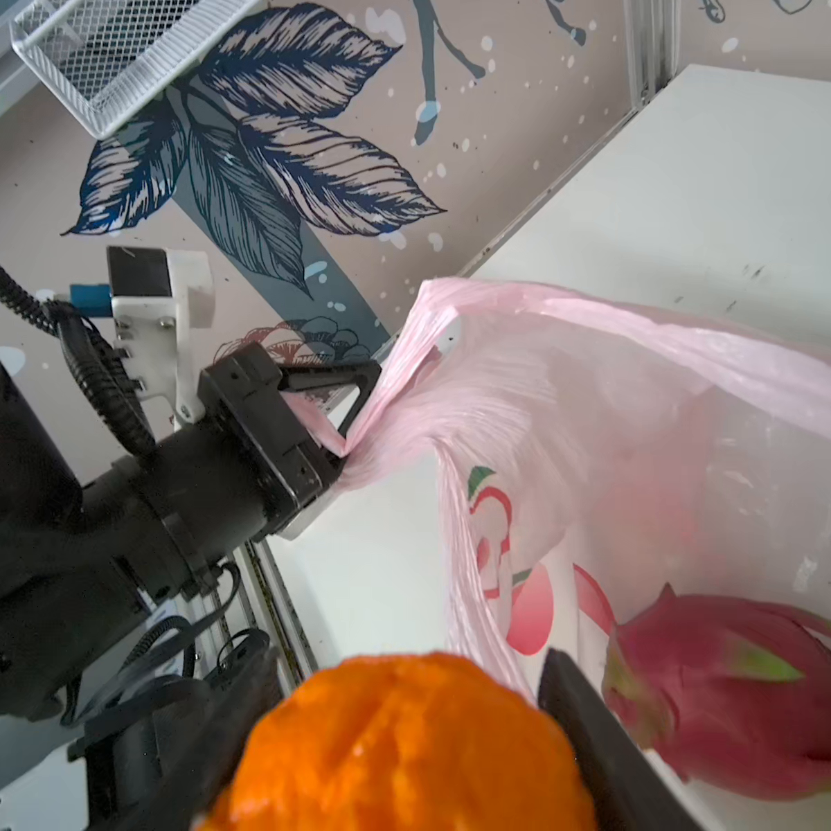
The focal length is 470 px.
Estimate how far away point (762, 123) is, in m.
0.47
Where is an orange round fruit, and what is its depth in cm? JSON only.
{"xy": [399, 742], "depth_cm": 6.8}
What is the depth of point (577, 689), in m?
0.09
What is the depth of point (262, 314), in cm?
51.4
